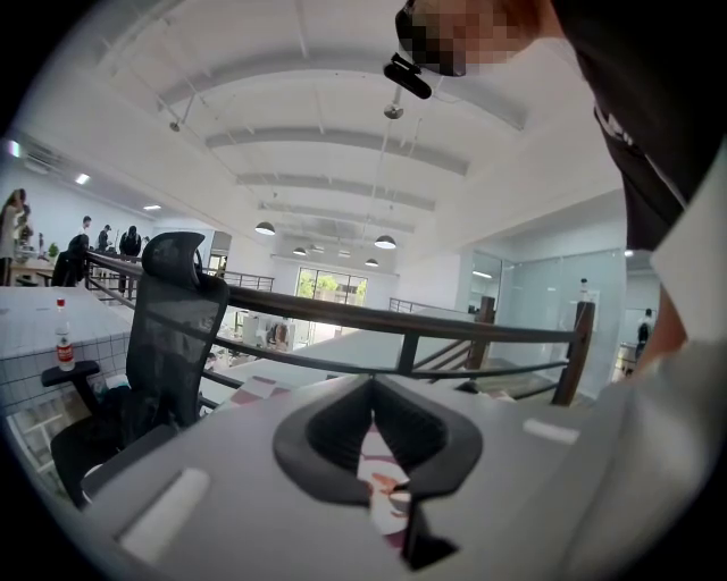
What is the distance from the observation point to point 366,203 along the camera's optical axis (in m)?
4.398

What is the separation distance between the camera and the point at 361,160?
2968 millimetres

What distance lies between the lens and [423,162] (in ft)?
8.968

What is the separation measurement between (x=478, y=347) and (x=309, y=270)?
509.1 cm

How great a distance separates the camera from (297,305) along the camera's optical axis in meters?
0.560

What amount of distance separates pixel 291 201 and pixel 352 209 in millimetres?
1889

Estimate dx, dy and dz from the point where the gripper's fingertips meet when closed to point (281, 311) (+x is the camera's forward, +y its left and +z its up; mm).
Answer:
(446, 308, -20)

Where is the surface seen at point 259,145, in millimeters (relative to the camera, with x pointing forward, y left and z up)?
(2486, 2169, 2921)

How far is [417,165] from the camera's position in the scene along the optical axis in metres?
2.834

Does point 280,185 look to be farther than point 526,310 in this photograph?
Yes

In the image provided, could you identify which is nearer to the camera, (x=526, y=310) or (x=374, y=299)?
(x=526, y=310)

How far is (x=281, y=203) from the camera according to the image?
468.3 cm

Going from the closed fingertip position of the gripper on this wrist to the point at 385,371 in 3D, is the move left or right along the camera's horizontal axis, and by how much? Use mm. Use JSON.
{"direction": "right", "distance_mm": 60}

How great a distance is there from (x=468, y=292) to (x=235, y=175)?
6243 mm

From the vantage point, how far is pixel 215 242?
4.263m

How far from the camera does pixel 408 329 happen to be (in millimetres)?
593

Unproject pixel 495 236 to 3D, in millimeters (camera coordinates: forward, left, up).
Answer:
(2217, -1977, 834)

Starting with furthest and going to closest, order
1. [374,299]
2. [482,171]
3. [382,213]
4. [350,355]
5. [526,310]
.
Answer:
[374,299] > [382,213] > [526,310] > [482,171] > [350,355]

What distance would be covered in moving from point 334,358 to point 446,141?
3.742 m

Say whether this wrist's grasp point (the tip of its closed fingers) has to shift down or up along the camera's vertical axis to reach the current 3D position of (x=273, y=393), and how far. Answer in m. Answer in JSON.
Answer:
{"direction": "down", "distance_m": 0.253}

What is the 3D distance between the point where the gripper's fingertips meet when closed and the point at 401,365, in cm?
55.7

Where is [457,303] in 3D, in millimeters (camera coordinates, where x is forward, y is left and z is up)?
(3273, -1839, -268)

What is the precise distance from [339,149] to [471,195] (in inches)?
104.73

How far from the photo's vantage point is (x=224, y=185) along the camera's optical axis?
313.1 centimetres

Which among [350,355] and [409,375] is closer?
[409,375]

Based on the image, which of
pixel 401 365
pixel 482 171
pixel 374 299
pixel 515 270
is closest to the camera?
pixel 401 365

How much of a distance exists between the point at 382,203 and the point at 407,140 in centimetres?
195.1
